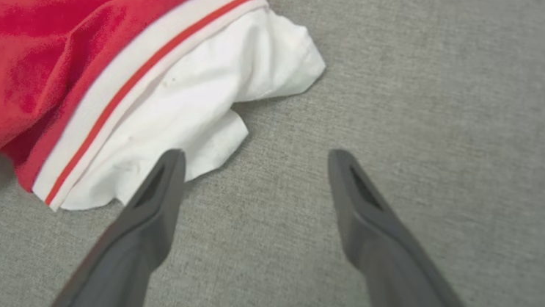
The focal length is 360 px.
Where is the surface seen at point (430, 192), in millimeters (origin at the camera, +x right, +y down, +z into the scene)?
(70, 17, 164)

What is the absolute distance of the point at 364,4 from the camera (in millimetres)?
186

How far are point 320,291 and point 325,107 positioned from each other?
3.31 inches

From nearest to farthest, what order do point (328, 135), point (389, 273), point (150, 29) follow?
point (389, 273)
point (150, 29)
point (328, 135)

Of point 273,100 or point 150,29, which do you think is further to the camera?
point 273,100

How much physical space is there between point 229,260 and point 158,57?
0.096m

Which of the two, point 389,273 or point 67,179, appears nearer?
point 389,273

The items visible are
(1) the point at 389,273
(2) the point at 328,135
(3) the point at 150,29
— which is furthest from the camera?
(2) the point at 328,135

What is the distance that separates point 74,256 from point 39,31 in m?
0.112

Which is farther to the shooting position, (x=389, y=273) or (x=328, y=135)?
(x=328, y=135)

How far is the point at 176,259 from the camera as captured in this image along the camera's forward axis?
6.59 inches

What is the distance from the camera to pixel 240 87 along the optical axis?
151mm

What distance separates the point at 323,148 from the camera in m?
0.170

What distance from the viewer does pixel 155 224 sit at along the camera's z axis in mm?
80

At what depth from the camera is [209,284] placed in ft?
0.539

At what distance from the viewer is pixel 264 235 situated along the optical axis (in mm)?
165

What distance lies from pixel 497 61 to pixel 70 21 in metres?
0.207

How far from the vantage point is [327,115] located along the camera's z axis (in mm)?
173

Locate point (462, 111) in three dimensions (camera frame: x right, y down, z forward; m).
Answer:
(0.089, -0.020, 0.171)

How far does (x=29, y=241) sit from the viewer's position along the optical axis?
0.177 meters

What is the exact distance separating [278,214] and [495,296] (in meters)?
0.097

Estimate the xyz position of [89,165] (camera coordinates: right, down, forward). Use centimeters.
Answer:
(-8.5, 0.6, 16.1)

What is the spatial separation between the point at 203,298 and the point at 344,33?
146 millimetres
